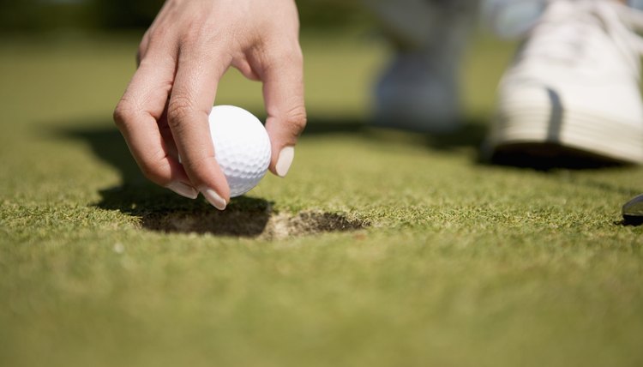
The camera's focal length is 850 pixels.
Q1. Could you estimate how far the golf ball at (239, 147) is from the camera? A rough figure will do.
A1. 15 in

